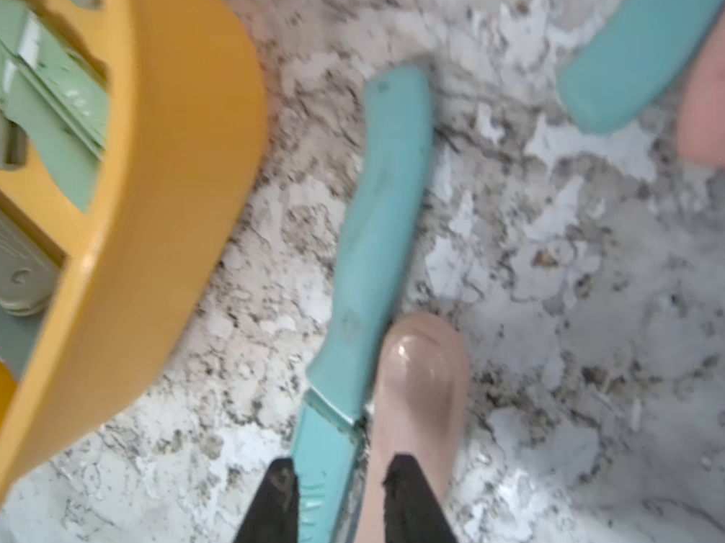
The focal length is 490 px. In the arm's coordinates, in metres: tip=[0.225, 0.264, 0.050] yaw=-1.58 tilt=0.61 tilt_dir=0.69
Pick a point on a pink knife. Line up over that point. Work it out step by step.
Pink knife: pixel (420, 381)
Going straight down, the gripper lands at: (377, 429)
Error right in the picture ≈ 0.011 m
Error up in the picture ≈ 0.012 m
Picture right, in the arm's axes = (cos(yaw), sin(yaw)) = (cos(-1.58), sin(-1.58)) = (-0.009, -1.000)
Picture up, in the arm's axes = (-sin(yaw), cos(yaw)) = (1.000, -0.009)
Move = error right × picture right + error up × picture up = 0.011 × (-0.009, -1.000) + 0.012 × (1.000, -0.009) = (0.012, -0.011) m
New position = tip + move = (0.225, 0.264) + (0.012, -0.011) = (0.237, 0.253) m
Distance to move = √(0.012² + (-0.011)²) = 0.016 m
Lined up before the move (within 0.02 m)? 0.016 < 0.02, so yes
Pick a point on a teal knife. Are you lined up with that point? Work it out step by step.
Teal knife: pixel (383, 199)
Going straight down, the gripper lands at: (377, 429)
Error right in the picture ≈ 0.002 m
Error up in the picture ≈ 0.053 m
Picture right, in the arm's axes = (cos(yaw), sin(yaw)) = (cos(-1.58), sin(-1.58)) = (-0.009, -1.000)
Picture up, in the arm's axes = (-sin(yaw), cos(yaw)) = (1.000, -0.009)
Move = error right × picture right + error up × picture up = 0.002 × (-0.009, -1.000) + 0.053 × (1.000, -0.009) = (0.053, -0.002) m
New position = tip + move = (0.225, 0.264) + (0.053, -0.002) = (0.278, 0.262) m
Distance to move = √(0.053² + (-0.002)²) = 0.053 m
Lined up (within 0.02 m)? 0.053 ≥ 0.02, so no
